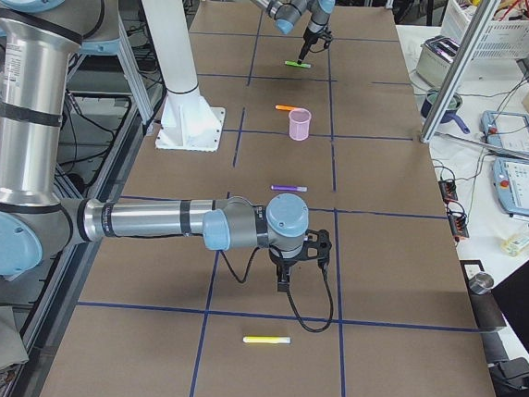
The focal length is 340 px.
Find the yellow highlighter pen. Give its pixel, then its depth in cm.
(274, 340), 97.3 cm
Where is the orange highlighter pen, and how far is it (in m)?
(277, 106), 1.571 m
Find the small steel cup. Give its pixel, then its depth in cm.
(481, 283), 109.2 cm
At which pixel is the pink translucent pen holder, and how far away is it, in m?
(300, 123), 1.395 m
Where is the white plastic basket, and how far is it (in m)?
(501, 38), 1.878 m
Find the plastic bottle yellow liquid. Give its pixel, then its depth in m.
(513, 244), 1.213 m
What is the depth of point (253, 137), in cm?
146.2
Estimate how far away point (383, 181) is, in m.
1.32
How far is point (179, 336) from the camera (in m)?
0.98
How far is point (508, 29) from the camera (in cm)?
183.3
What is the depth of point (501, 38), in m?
1.88
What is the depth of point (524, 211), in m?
1.33
